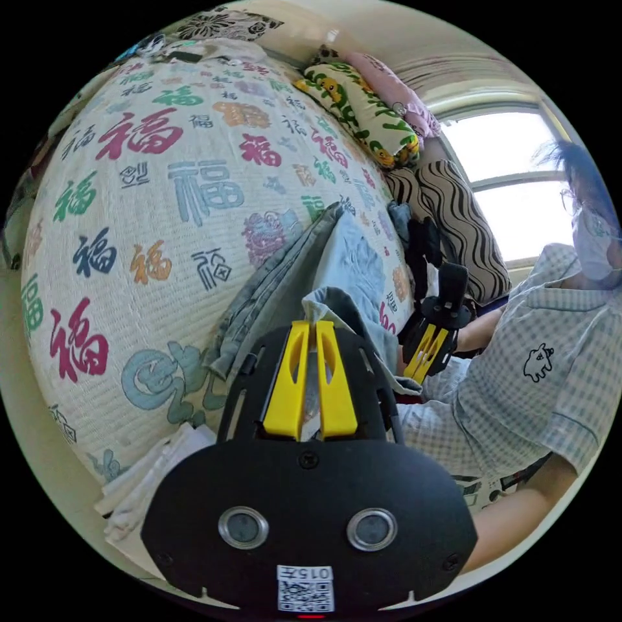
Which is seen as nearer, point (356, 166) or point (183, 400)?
point (183, 400)

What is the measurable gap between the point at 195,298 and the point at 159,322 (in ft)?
0.249

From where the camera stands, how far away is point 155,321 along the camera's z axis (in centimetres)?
22.7

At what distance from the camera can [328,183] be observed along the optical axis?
0.557 m

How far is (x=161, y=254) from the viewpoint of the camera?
0.233m

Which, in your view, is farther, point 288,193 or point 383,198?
point 383,198

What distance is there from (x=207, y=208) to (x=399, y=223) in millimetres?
1103

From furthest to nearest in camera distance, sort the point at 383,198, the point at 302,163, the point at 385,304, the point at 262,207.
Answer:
the point at 383,198 → the point at 385,304 → the point at 302,163 → the point at 262,207

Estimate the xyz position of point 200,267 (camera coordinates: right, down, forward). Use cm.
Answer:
(-20.5, -8.8, 28.3)

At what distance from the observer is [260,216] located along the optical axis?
0.376 m

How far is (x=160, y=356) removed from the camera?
0.228 m

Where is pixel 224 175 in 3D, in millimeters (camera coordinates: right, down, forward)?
(-209, -327, 315)

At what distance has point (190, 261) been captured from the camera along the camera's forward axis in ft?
0.888

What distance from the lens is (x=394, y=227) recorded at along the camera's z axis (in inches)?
39.79

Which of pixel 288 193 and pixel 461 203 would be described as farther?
pixel 461 203

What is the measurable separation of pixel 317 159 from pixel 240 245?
0.520m

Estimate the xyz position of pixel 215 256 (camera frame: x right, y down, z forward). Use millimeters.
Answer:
(-187, -114, 303)

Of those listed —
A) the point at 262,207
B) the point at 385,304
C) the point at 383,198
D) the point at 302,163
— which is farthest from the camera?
the point at 383,198

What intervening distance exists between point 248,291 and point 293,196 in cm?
32.0

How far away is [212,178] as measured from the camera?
297 mm

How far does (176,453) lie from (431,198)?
173.6 cm

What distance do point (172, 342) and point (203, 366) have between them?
0.226 ft

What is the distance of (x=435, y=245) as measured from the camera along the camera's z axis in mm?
935
